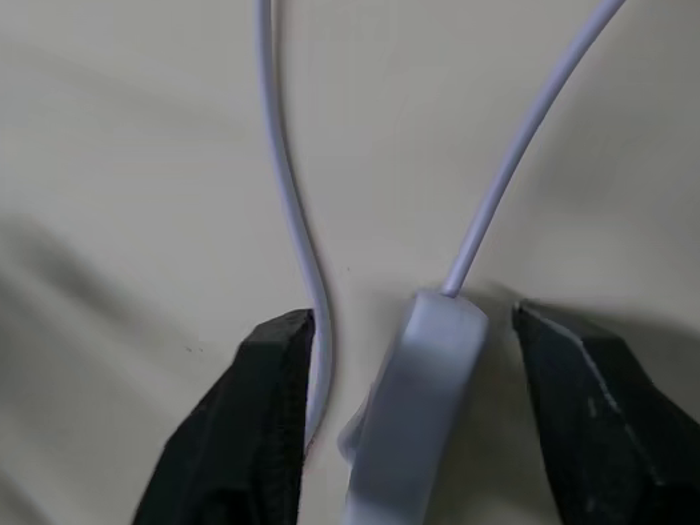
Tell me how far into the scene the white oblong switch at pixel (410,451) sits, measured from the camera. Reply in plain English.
Depth: 9.6 centimeters.
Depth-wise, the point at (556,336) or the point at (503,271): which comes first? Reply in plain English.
The closer one is the point at (556,336).
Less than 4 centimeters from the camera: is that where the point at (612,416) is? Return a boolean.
false
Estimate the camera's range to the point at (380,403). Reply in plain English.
Estimated at 9.8 centimeters.
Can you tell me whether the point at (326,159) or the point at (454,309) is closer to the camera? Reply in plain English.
The point at (454,309).
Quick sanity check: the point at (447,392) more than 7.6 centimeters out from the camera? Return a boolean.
true
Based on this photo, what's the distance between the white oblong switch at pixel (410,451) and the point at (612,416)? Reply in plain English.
My estimate is 4.1 centimeters.
